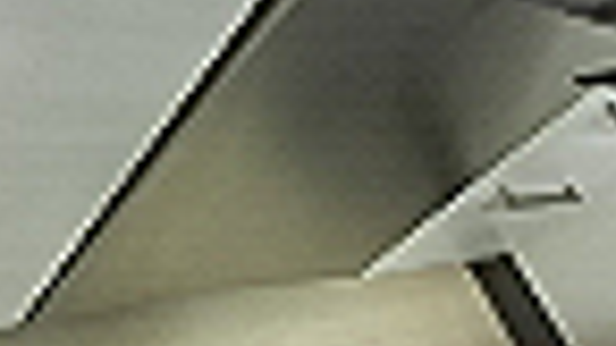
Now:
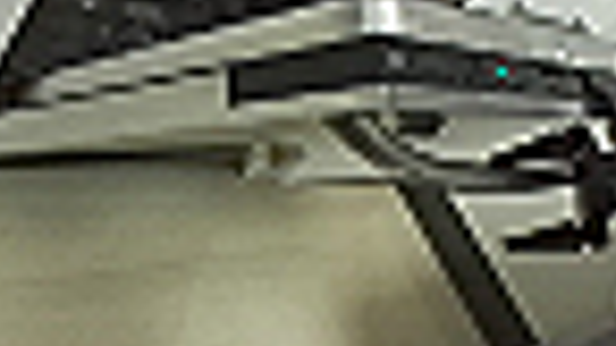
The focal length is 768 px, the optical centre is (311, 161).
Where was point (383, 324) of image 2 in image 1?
out of view
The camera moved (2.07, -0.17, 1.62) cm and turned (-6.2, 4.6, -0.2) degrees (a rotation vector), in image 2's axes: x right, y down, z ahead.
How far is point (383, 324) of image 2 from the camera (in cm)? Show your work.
Match in image 1: out of view, so can't triangulate
Depth: about 154.7 cm
